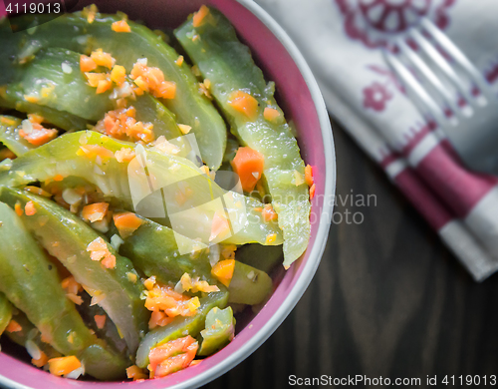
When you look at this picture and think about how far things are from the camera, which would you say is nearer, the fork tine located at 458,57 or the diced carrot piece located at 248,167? The closer one is the diced carrot piece.
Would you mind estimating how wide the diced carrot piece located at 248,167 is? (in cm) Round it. Around 1 centimetre across.
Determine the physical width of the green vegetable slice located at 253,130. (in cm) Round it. Something like 2 centimetres.
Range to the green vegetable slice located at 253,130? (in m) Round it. Depth: 0.20 metres.
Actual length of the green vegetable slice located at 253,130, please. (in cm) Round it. 9 centimetres.
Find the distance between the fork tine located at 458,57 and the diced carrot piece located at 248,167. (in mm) Roughly 123 millimetres.
